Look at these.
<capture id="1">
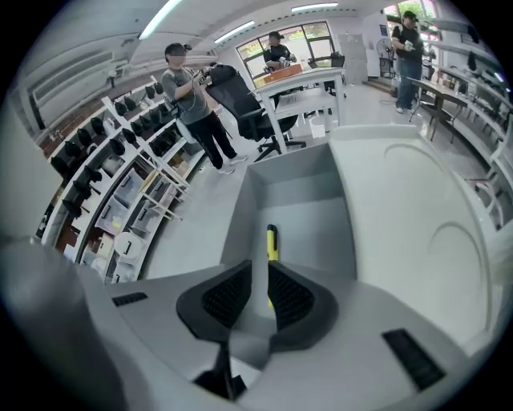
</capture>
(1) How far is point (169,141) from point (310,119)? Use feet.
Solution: 7.8ft
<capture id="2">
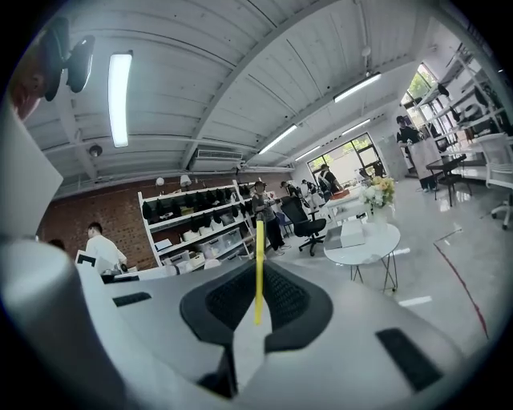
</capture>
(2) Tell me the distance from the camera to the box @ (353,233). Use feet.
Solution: 2.0ft
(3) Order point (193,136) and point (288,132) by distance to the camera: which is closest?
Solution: point (193,136)
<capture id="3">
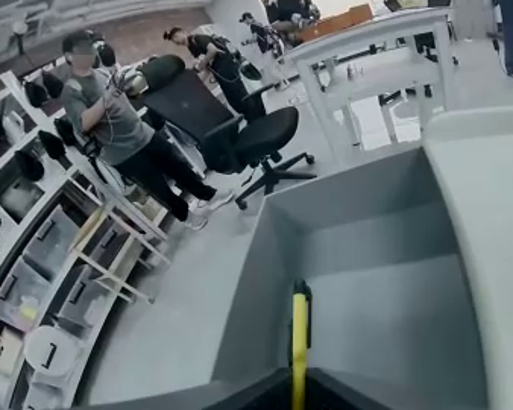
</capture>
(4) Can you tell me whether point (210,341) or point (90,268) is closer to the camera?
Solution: point (210,341)
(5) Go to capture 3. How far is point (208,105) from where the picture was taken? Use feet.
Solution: 4.8ft
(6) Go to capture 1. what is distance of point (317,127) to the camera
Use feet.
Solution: 5.0ft
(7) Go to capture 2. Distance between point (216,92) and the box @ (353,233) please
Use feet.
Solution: 7.6ft
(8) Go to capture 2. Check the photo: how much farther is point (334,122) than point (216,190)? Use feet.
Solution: 3.0ft
